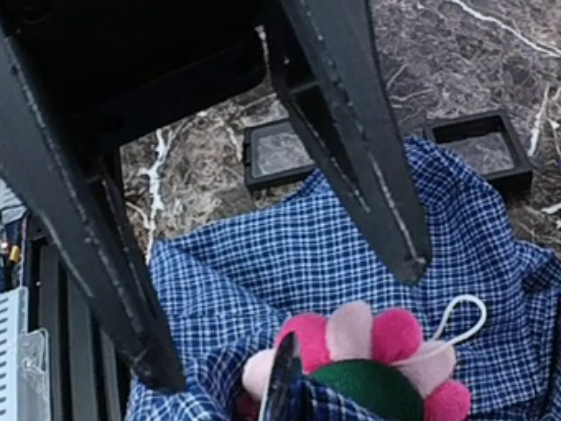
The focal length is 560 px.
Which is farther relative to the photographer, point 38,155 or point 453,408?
point 453,408

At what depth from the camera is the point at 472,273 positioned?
0.984 feet

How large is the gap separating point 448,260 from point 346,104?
0.761ft

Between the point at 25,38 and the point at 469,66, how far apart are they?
0.451 m

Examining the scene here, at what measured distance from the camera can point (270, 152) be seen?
47.6cm

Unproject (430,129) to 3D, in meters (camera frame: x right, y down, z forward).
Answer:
(0.116, -0.063, 0.424)

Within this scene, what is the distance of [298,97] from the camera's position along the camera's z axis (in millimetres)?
126

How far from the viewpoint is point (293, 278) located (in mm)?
302

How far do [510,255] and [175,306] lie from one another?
18.1 cm

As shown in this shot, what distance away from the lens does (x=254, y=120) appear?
0.511 m

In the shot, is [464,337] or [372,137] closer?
[372,137]

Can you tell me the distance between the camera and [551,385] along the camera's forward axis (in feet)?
0.935

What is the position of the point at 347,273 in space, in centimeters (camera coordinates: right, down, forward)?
(3.6, 3.4, 29.9)

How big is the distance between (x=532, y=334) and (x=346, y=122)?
0.252 m

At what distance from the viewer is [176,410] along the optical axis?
0.135 meters

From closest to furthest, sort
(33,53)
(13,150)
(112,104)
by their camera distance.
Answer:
(13,150) < (33,53) < (112,104)

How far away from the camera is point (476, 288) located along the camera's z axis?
0.298 meters

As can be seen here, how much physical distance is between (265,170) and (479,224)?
0.685ft

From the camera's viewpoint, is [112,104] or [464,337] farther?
[464,337]

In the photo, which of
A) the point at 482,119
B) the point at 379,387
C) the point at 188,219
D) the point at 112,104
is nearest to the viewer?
the point at 112,104

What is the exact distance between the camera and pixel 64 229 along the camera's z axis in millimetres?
89

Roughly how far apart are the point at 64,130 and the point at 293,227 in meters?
0.207

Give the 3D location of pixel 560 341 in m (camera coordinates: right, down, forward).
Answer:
(0.163, 0.076, 0.295)
